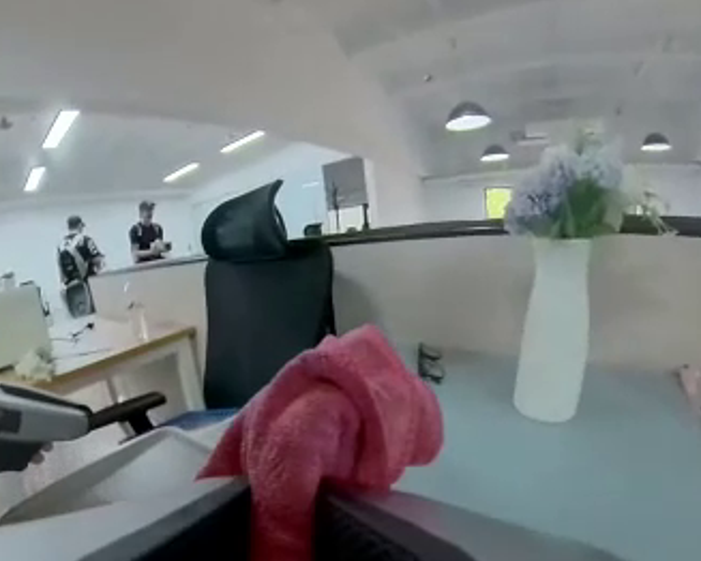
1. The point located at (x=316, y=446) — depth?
0.09 meters.
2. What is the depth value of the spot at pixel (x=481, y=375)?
0.54 meters.
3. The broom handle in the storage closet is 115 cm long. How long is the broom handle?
The broom handle is 115 cm long.
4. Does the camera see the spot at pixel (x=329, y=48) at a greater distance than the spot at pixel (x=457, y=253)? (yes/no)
Yes.
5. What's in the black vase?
The vase is white; it holds flowers.
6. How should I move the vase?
Grip its body firmly and keep it upright so it doesn't tip over.
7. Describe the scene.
This is a bright office with desks, a black high-backed chair and low partitions. A gripper in the foreground holds a piece of fabric, and a vase of flowers stands on the table to the right. Two people are standing in the background on the left.
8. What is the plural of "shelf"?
The plural of "shelf" is "shelves".
